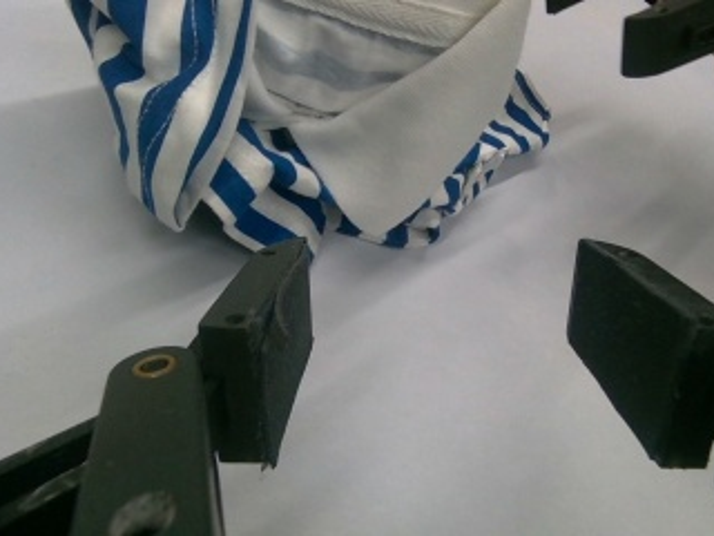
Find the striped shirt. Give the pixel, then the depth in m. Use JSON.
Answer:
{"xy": [288, 123], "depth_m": 0.162}

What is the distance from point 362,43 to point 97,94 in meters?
0.12

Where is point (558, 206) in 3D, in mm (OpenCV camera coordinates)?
(109, -33, 253)

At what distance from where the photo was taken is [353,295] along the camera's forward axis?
0.603ft

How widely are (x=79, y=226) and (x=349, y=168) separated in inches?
3.60

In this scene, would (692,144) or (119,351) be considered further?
(692,144)

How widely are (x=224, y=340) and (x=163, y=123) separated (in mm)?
82

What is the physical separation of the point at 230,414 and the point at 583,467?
0.494 ft

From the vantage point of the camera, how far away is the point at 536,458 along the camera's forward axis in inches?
6.65

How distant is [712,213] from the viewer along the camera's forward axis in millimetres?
299

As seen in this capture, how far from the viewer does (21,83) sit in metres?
0.19

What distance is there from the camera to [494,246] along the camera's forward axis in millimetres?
221

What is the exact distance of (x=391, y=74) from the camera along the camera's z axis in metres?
0.14

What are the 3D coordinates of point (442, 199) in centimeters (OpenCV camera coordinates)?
(3.5, -2.8, 19.5)

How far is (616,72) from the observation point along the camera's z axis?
36.6 centimetres

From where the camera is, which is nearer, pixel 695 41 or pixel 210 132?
pixel 210 132

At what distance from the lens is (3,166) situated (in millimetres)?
170

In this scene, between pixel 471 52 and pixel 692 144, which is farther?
pixel 692 144
